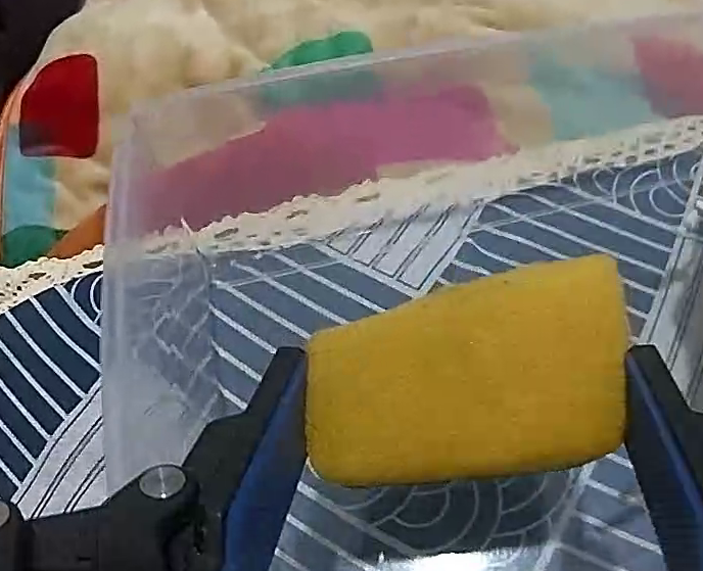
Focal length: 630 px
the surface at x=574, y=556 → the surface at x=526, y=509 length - 2.0 cm.
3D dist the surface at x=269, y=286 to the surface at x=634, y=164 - 15.3 cm.
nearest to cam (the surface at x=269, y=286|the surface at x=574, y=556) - The surface at x=574, y=556.
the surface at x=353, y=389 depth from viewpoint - 12.2 cm.
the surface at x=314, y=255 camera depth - 22.8 cm.
